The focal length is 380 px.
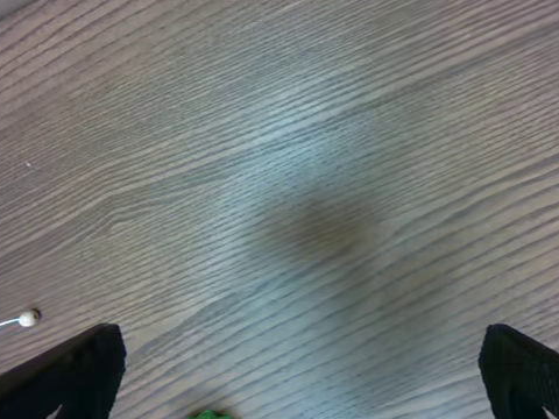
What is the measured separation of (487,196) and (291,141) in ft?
0.468

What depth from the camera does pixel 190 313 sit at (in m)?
0.284

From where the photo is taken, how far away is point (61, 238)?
290mm

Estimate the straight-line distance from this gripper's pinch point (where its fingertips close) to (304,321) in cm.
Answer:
18.8

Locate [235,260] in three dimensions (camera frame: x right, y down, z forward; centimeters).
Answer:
(-3.2, 3.7, 27.8)

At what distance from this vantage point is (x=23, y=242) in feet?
0.962

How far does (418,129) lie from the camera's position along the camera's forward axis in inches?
10.23

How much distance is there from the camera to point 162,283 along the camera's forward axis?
284 mm

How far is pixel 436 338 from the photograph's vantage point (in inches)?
10.50

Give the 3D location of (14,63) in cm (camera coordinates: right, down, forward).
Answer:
(-19.6, -10.8, 28.6)

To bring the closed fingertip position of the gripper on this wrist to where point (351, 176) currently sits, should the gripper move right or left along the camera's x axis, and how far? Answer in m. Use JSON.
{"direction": "right", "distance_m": 0.047}

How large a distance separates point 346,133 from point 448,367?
18.4 centimetres

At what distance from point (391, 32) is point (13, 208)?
0.307 meters

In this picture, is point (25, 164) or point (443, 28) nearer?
point (443, 28)

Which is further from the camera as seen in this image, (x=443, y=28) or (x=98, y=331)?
(x=443, y=28)

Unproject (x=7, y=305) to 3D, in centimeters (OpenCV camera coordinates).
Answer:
(-20.9, 7.4, 29.7)

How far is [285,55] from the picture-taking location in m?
0.266

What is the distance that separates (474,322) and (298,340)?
0.416ft

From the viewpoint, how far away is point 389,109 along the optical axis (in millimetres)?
261

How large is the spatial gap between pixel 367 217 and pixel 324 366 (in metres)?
0.114

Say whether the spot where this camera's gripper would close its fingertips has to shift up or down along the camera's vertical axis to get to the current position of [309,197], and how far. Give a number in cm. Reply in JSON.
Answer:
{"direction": "up", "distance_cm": 4.3}

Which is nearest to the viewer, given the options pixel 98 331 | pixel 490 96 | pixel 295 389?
pixel 98 331

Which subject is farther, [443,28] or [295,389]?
[295,389]

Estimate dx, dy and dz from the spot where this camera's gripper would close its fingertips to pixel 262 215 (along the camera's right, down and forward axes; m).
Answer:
(-0.016, -0.030, 0.179)

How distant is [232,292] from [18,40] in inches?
9.63

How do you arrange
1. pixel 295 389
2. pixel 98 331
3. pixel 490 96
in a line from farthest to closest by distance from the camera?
pixel 295 389 → pixel 490 96 → pixel 98 331

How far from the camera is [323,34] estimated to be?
0.861 ft
